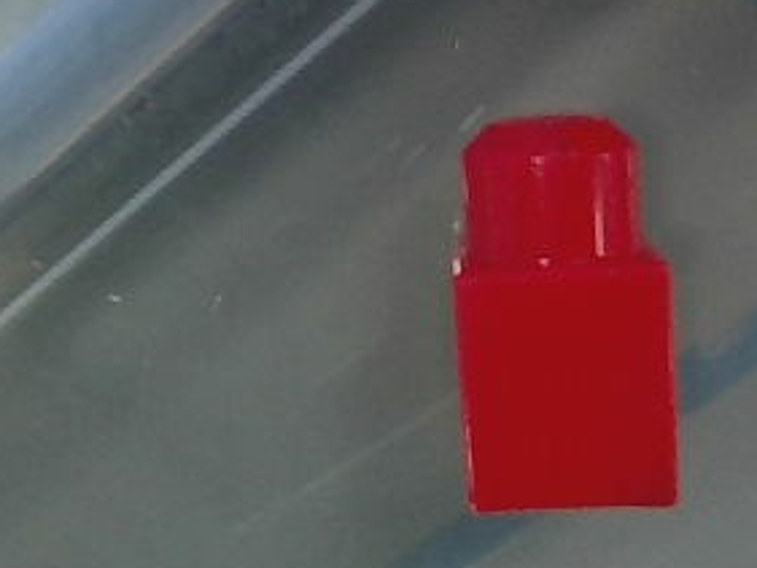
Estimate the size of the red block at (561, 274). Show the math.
True size ≈ 5.7 cm
Endpoints: (553, 119), (574, 507)
Size in pixels = sqrt((574 - 553)^2 + (507 - 119)^2) = 389 px
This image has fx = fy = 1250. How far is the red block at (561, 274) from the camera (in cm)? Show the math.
Depth = focal length * true size / size in pixels = 1250 * 5.7 / 389 = 18.3 cm
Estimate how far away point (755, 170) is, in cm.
20.9
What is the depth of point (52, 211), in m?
0.216
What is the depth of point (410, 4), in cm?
20.5
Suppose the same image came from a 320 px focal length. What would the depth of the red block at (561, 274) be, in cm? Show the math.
Depth = focal length * true size / size in pixels = 320 * 5.7 / 389 = 4.7 cm
